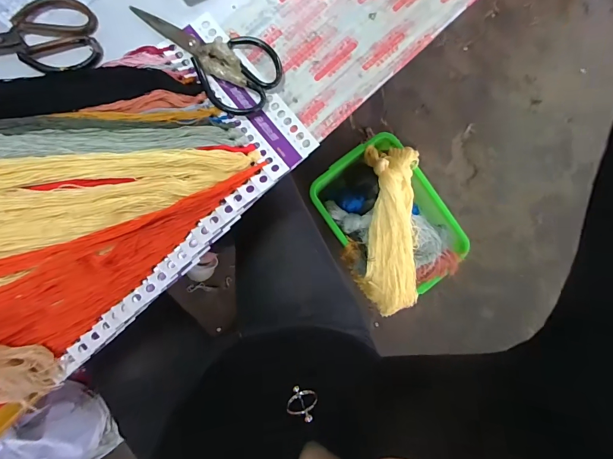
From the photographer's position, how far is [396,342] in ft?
3.771

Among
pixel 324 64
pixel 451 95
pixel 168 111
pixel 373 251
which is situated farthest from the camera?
pixel 451 95

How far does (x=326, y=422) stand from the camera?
19.21 inches

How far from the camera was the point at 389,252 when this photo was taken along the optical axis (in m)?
0.986

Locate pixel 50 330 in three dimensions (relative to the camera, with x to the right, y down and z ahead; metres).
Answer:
(-0.308, 0.121, 0.421)

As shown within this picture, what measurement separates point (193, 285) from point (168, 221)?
694 mm

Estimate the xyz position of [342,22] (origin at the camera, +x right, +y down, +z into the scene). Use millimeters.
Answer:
(52, -299, 506)

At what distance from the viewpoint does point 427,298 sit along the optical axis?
45.95 inches

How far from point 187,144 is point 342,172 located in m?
0.637

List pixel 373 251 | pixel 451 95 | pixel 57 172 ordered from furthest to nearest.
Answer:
pixel 451 95, pixel 373 251, pixel 57 172

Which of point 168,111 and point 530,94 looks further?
point 530,94

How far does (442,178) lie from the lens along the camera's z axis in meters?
1.200

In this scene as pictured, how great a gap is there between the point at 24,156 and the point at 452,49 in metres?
1.307

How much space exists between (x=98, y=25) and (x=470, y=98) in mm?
1165

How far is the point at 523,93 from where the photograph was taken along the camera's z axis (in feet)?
3.984

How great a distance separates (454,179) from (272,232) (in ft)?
2.783

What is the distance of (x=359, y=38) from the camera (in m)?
0.506

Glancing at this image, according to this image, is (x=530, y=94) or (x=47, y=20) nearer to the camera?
(x=47, y=20)

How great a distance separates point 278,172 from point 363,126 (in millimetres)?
768

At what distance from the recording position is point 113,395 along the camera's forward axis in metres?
0.564

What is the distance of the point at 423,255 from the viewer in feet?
3.382

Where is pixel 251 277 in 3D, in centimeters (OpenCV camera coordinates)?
(-9.6, 8.3, 61.0)
